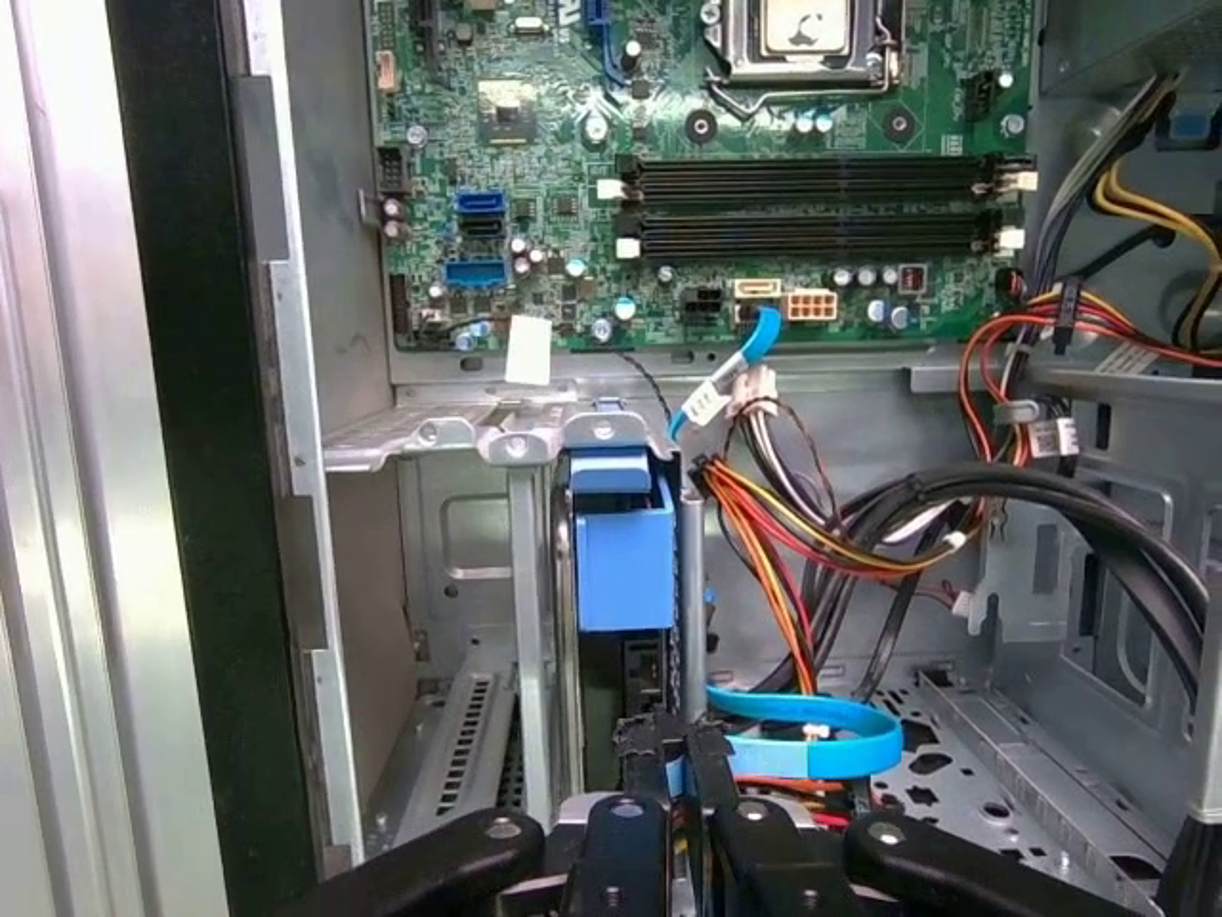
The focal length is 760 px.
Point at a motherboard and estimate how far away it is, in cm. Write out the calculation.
Location: (638, 172)
Edges: (377, 175), (1033, 175)
Span in the image = 1033 - 377 = 656 px
True span ≈ 24.1 cm
Distance = focal length · true span / span in the image = 760 · 24.1 / 656 = 27.9 cm
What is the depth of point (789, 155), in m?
0.287
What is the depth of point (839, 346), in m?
0.309
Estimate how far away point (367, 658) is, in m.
0.249
